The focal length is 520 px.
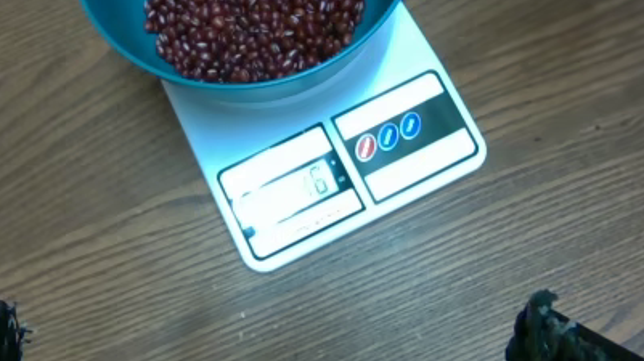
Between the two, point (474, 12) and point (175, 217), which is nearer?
point (175, 217)

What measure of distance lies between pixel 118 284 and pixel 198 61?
0.139 m

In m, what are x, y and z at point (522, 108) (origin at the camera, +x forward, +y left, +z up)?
(0.326, -0.121, 0.044)

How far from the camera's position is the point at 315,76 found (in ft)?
0.771

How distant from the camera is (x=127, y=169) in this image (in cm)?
31.5

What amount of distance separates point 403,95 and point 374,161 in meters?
0.042

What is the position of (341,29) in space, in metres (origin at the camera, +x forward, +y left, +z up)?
(0.279, -0.010, 0.081)

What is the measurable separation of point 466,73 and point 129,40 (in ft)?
0.665

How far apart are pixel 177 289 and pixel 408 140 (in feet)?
0.520

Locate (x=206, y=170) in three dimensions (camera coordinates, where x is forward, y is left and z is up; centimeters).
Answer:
(29.4, 6.6, 0.6)

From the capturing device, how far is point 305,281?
302mm

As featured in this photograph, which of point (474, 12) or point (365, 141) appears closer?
point (365, 141)

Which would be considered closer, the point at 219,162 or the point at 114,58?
the point at 219,162

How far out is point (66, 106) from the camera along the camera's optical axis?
32.4 centimetres

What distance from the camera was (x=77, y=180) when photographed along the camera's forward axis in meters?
0.313

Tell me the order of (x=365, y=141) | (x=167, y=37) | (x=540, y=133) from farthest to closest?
1. (x=540, y=133)
2. (x=365, y=141)
3. (x=167, y=37)

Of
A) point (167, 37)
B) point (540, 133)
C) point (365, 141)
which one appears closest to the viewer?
point (167, 37)

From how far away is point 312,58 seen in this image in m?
0.276

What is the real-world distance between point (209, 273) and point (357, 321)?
0.088 m

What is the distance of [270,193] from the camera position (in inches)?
11.59

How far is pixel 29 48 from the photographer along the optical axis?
333 mm

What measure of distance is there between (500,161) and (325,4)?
0.455 feet

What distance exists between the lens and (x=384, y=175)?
0.300m
